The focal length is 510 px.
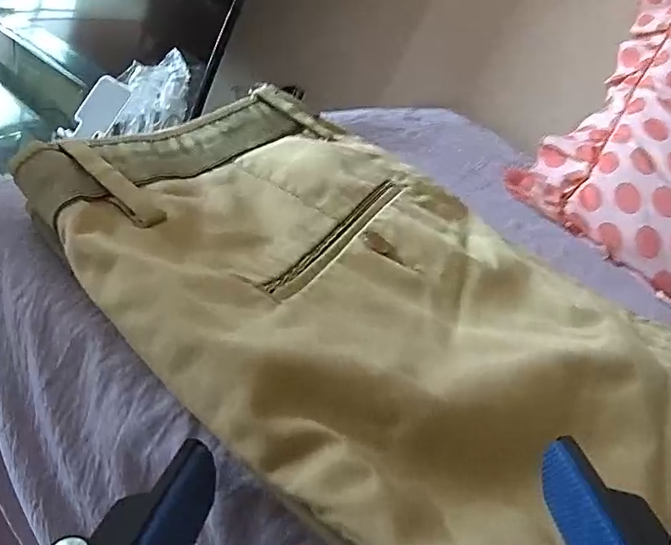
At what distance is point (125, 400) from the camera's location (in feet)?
0.42

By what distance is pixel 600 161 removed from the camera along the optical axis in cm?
43.7

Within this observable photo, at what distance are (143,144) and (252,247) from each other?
67mm

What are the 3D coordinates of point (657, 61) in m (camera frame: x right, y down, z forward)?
(0.344, -0.243, 0.445)

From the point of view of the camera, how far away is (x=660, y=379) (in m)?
0.19

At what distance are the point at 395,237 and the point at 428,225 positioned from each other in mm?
29

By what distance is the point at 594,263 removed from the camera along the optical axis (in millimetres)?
376

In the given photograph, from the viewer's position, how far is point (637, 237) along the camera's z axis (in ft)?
1.32

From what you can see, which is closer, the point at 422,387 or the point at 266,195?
the point at 422,387

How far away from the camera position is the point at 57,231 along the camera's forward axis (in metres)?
0.14

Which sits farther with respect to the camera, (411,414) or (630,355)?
(630,355)

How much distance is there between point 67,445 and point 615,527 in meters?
0.14

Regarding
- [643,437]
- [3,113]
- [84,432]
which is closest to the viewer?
[84,432]

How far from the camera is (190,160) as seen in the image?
197 millimetres

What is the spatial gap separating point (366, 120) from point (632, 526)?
361mm

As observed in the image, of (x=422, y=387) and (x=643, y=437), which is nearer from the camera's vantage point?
(x=422, y=387)

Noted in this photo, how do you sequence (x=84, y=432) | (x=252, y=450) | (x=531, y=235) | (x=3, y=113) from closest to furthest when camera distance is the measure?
(x=252, y=450), (x=84, y=432), (x=531, y=235), (x=3, y=113)

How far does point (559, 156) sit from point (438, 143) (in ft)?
0.46

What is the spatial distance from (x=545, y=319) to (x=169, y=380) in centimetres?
15.2

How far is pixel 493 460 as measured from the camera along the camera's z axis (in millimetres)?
127

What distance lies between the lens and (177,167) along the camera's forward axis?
189 mm

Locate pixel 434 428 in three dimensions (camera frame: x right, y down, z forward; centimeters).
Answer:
(2.6, 4.1, 12.7)

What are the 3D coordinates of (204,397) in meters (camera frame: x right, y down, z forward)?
(-0.032, 0.029, 0.117)
